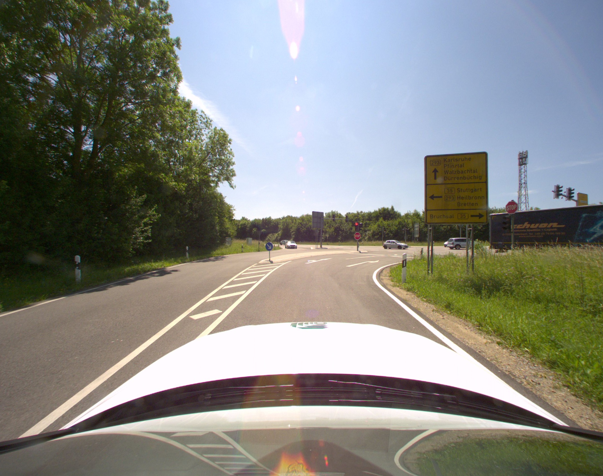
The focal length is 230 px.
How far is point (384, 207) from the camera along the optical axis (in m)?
77.2

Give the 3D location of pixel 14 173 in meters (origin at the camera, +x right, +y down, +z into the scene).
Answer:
(-11.20, -2.41, 8.69)

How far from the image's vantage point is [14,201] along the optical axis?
28.5 ft

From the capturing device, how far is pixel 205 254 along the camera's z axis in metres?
23.2

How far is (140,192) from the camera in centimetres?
1750

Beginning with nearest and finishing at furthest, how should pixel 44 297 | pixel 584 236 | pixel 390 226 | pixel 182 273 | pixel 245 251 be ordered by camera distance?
1. pixel 44 297
2. pixel 182 273
3. pixel 584 236
4. pixel 245 251
5. pixel 390 226

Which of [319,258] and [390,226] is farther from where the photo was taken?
[390,226]

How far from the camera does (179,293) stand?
6.40 metres

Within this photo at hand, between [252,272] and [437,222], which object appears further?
[252,272]

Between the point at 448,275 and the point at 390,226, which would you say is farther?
the point at 390,226

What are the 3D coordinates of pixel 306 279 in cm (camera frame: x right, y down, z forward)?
(4, 154, 828)

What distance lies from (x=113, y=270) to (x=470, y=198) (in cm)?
1509

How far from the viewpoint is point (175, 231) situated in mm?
19253

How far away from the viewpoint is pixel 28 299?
589cm

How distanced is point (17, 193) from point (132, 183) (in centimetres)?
773

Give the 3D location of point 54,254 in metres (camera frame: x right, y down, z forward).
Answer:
(-10.93, 0.78, 9.82)

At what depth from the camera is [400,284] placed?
7.39 meters

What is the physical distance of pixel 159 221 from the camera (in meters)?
18.0

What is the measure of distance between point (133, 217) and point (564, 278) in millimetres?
18234

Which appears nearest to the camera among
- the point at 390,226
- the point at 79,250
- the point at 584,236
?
the point at 79,250

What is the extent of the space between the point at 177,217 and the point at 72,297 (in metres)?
15.3

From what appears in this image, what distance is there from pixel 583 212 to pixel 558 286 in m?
18.1

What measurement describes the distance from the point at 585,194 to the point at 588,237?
14674 millimetres
